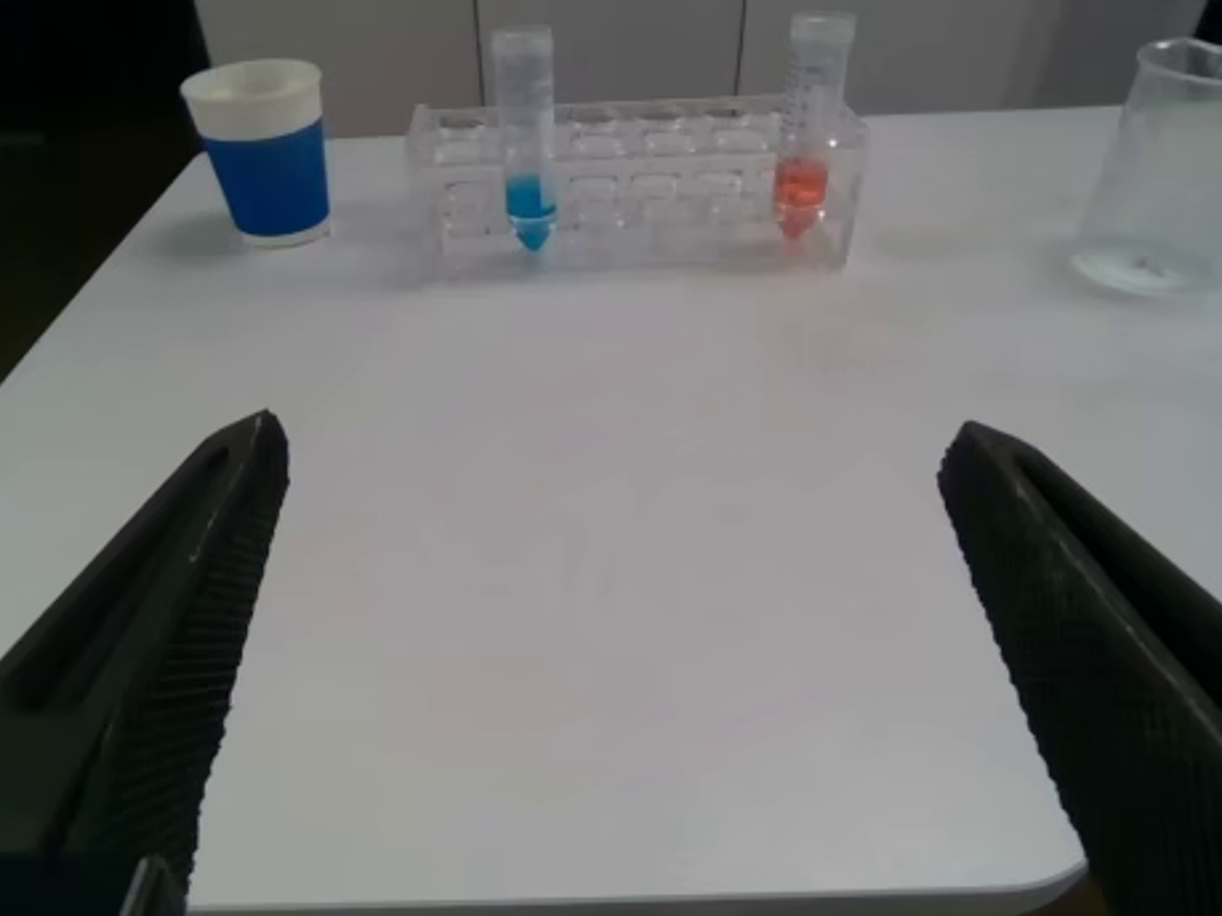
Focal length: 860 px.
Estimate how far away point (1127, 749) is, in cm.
7.8
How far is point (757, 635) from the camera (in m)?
0.28
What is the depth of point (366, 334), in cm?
44.1
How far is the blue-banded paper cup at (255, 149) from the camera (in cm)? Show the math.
True span ≈ 10.4 cm
Endpoints: (250, 63), (261, 244)
Span in the image = √((261 - 250)² + (244 - 63)²) = 181 px
Depth = focal length × true span / span in the image = 860 × 10.4 / 181 = 49.4 cm
